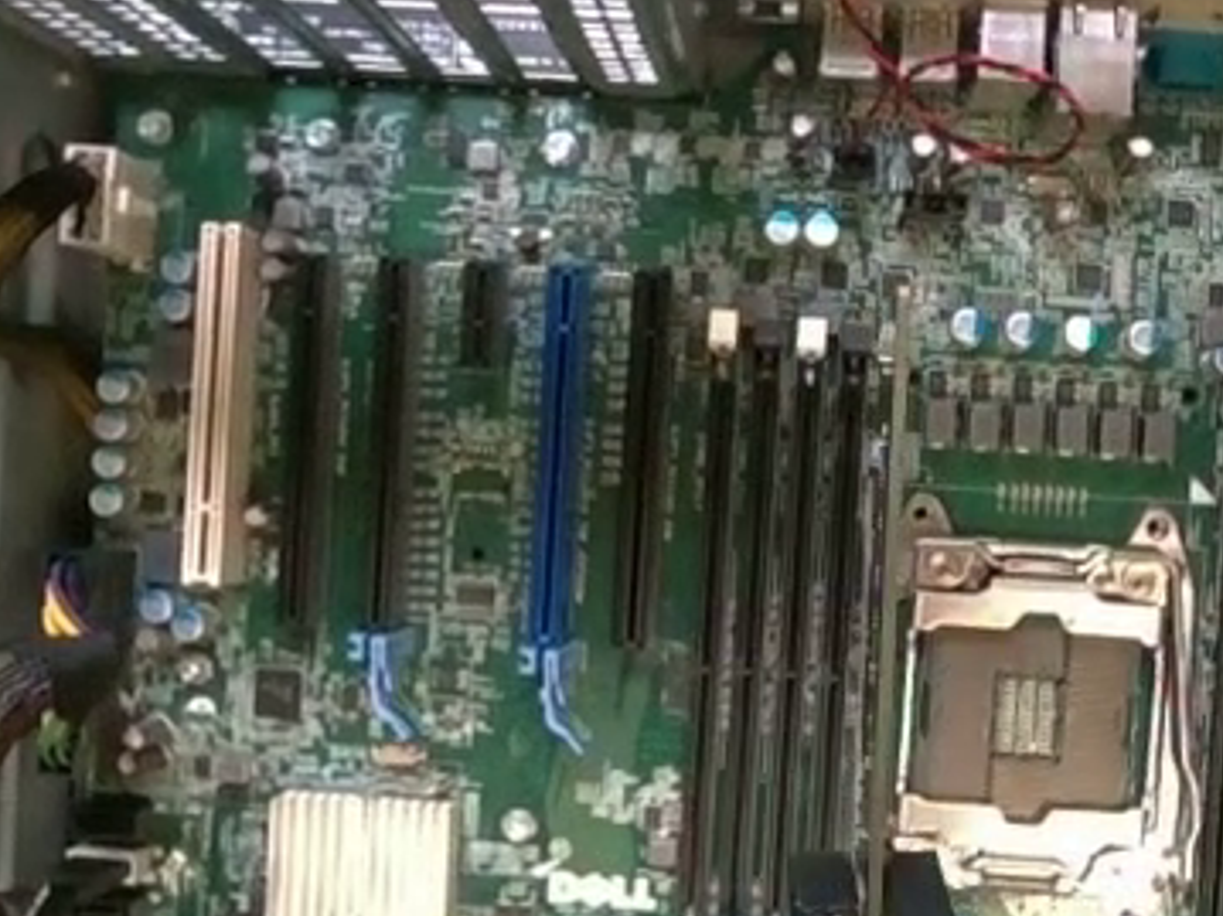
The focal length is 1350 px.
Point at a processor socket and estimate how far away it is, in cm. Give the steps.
Pixel: (1037, 699)
Edge pixels: (1024, 887), (1046, 547)
Span in the image = √((1046 - 1024)² + (887 - 547)²) = 341 px
Physical span ≈ 8.2 cm
Depth = focal length × physical span / span in the image = 1350 × 8.2 / 341 = 32.5 cm
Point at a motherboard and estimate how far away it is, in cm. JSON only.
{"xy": [635, 505], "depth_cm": 31.8}
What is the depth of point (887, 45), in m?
0.313
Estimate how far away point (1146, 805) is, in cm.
31.9
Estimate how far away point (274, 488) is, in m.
0.329
